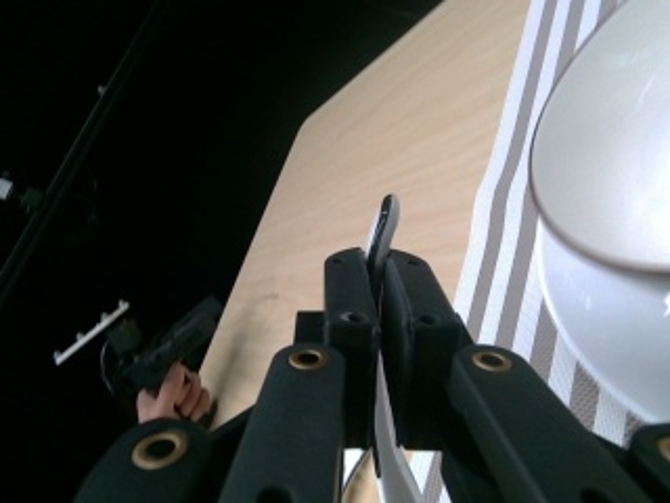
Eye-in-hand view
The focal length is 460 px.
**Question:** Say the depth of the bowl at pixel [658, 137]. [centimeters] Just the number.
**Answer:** 16.4

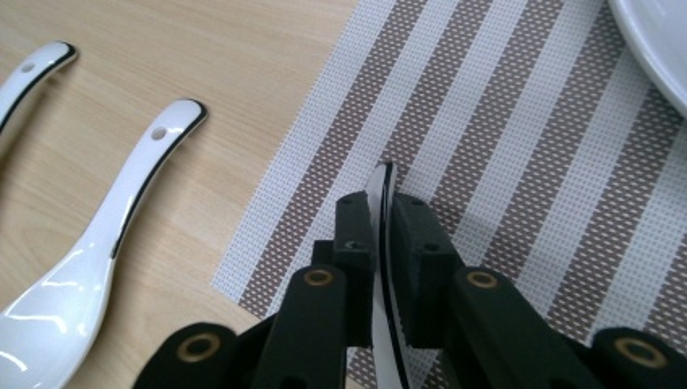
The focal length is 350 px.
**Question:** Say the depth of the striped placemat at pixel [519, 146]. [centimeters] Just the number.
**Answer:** 11.6

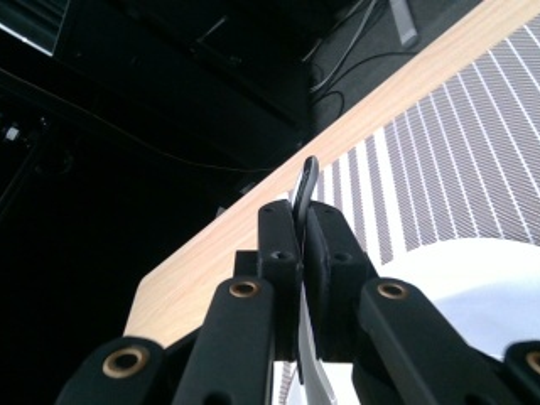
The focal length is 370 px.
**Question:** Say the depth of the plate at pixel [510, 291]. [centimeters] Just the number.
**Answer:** 19.7

